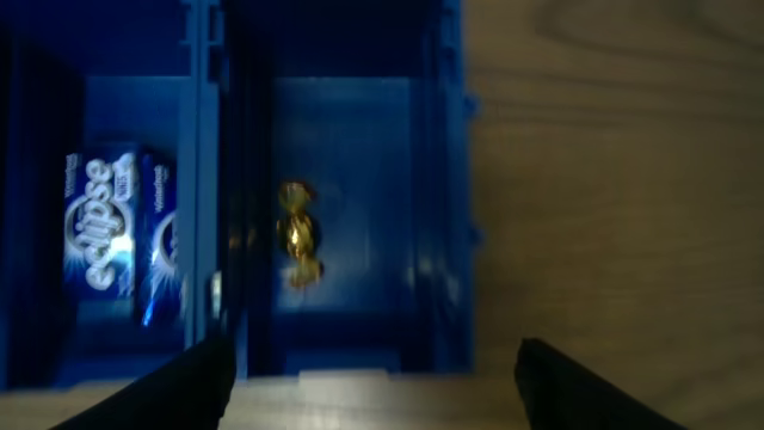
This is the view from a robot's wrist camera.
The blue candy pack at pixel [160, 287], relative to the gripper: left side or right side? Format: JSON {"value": "left"}
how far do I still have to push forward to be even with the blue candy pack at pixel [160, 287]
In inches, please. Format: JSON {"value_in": 2.8}
